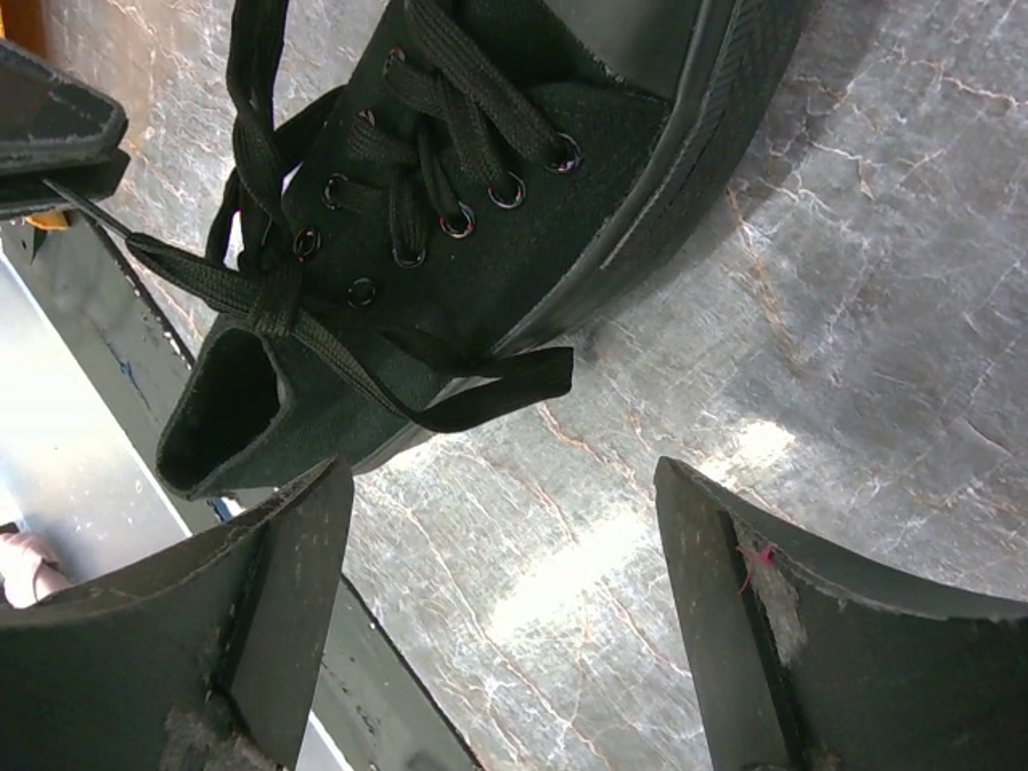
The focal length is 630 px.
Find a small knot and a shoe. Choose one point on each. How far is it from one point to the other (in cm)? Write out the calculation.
Small knot: pixel (273, 314), depth ≈ 15.0 cm
Shoe: pixel (516, 156), depth ≈ 13.7 cm
Offset in the image plane ≈ 6.6 cm
Depth offset = 15.0 − 13.7 = 1.3 cm
Distance = √(offset in the image plane² + depth offset²) = √(6.6² + 1.3²) = 6.7 cm
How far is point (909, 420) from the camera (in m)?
0.144
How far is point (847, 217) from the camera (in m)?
0.139
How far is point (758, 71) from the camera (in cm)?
11.6
